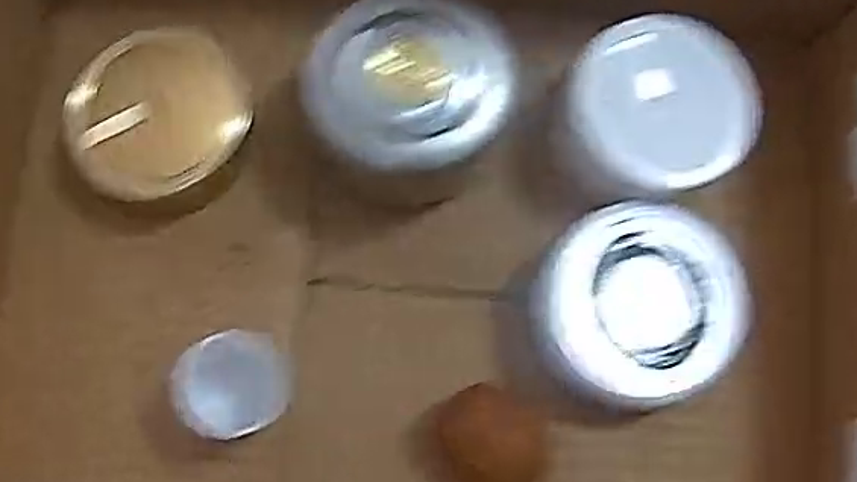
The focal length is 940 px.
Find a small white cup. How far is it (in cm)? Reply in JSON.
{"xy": [231, 385], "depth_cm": 28.4}
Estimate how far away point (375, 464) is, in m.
0.324
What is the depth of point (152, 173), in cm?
31.1
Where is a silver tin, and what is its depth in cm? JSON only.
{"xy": [410, 94], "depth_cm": 30.1}
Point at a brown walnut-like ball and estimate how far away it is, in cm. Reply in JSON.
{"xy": [493, 438], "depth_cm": 30.5}
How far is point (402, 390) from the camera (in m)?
0.331
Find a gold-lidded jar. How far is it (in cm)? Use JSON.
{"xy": [160, 117], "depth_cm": 31.6}
